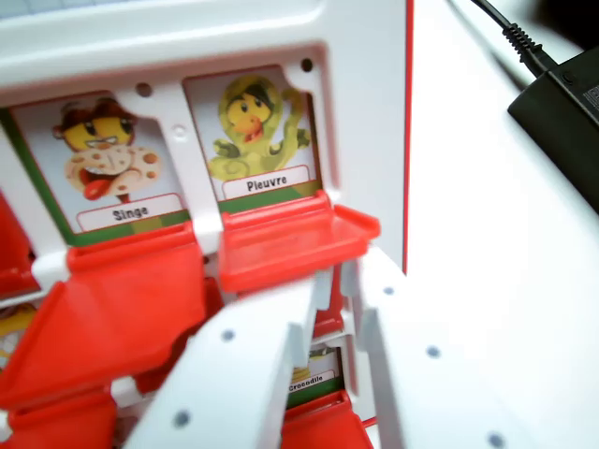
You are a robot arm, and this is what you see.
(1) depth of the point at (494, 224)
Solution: 16.9 cm
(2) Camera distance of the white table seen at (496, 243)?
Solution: 16.5 cm
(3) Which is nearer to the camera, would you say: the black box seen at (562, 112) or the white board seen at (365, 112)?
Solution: the white board
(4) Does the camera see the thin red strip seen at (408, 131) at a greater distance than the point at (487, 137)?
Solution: no
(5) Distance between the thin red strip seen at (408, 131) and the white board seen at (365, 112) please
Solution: 1.3 cm
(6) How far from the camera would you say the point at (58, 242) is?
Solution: 6.7 cm
